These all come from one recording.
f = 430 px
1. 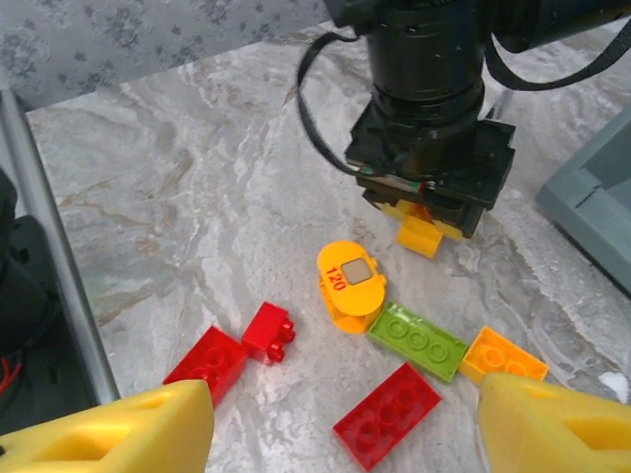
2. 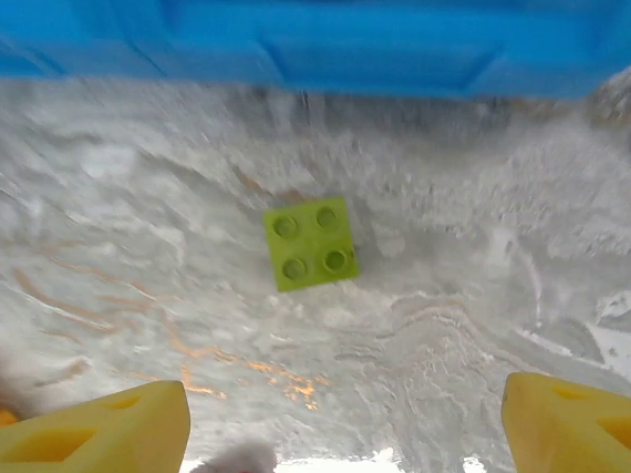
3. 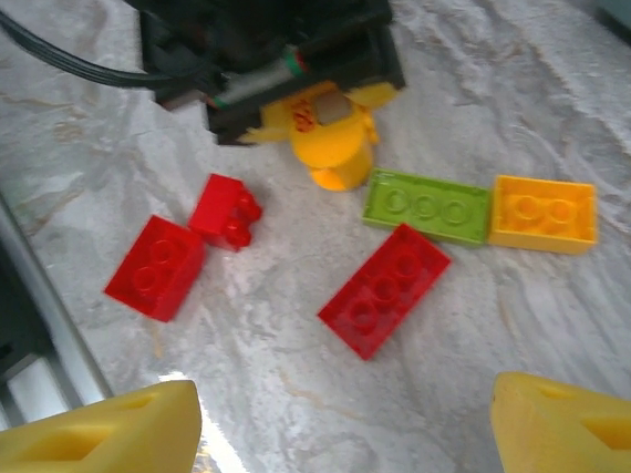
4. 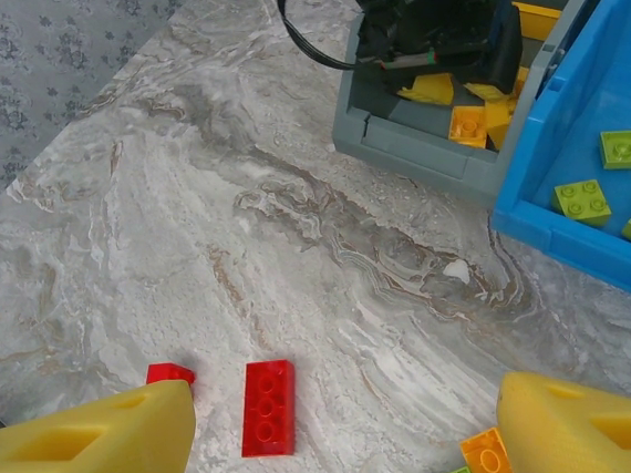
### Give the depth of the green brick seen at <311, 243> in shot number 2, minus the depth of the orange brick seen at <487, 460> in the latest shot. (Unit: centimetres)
-9.6 centimeters

